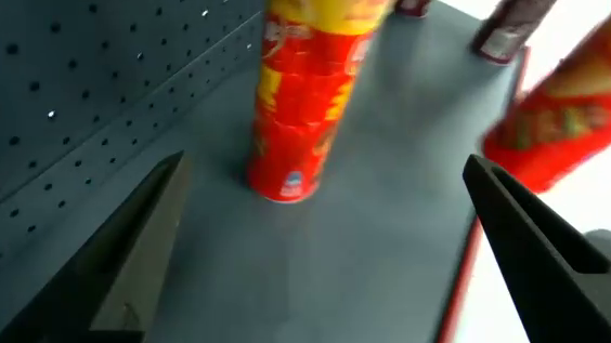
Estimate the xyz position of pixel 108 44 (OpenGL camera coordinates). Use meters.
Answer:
(-0.126, 0.081, -0.228)

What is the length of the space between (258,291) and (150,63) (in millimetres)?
189

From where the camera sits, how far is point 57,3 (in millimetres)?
186

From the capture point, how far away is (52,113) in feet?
0.703

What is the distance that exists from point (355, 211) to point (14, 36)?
0.810ft

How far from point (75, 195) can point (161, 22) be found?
0.142 meters

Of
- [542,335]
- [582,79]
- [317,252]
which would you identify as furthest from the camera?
[317,252]

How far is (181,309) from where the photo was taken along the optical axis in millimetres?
237

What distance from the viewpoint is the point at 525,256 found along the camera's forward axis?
9.1 cm

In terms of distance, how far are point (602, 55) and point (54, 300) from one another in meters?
0.276

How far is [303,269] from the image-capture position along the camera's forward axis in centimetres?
26.7

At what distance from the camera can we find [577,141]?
233 mm

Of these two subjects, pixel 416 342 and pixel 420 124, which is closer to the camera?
pixel 416 342

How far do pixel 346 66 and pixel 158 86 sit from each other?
0.175 meters

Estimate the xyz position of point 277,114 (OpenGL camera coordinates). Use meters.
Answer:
(-0.017, 0.034, -0.216)

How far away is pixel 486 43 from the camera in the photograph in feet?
1.558

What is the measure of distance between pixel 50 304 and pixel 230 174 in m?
0.242

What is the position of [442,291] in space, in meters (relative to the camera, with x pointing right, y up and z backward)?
(0.106, -0.094, -0.276)

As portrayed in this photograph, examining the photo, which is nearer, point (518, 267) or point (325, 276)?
point (518, 267)

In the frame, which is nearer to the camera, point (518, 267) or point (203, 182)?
point (518, 267)

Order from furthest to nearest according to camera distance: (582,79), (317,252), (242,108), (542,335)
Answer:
(242,108), (317,252), (582,79), (542,335)

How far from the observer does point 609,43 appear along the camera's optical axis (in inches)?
8.06

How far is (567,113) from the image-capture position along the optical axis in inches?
9.01
